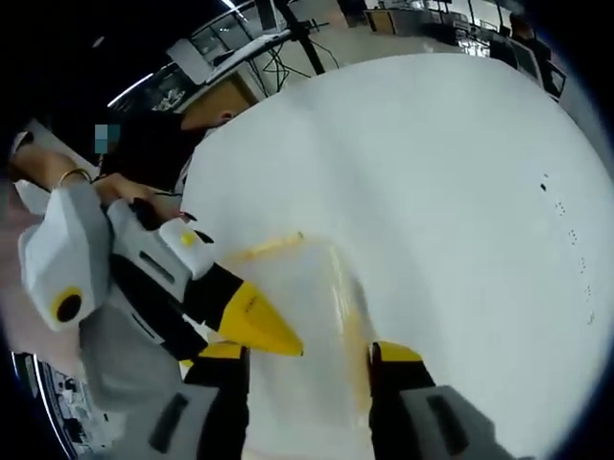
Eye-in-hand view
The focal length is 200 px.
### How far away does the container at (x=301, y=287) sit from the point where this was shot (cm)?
~20.4 centimetres

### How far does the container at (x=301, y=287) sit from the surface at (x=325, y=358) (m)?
~0.076 metres

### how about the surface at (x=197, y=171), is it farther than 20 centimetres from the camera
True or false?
true

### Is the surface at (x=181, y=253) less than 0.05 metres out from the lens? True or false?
false

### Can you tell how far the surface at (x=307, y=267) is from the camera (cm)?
~21.0 centimetres

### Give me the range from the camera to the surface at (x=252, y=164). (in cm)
~31.3 centimetres

